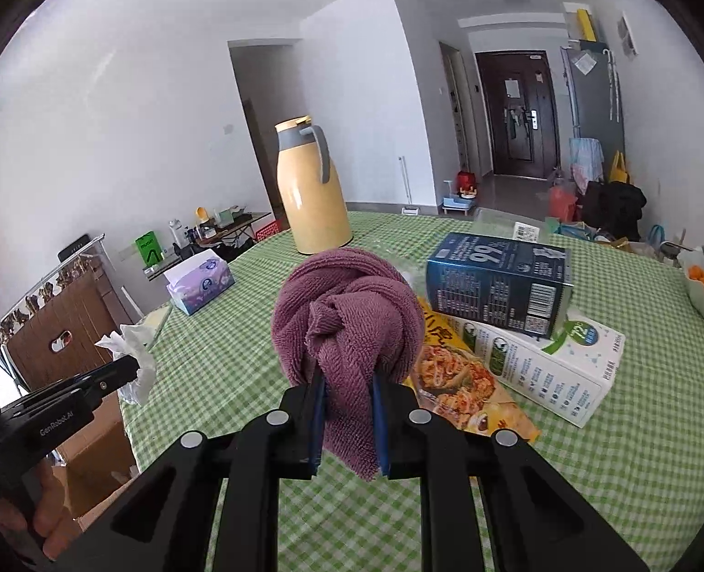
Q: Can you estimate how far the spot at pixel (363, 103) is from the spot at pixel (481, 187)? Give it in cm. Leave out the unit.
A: 198
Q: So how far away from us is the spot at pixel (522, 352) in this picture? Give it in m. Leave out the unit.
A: 0.22
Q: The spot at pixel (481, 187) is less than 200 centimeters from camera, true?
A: no
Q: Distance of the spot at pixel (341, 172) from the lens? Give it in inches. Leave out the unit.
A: 134
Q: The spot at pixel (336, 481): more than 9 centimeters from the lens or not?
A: yes
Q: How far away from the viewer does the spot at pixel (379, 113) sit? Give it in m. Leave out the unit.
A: 2.60
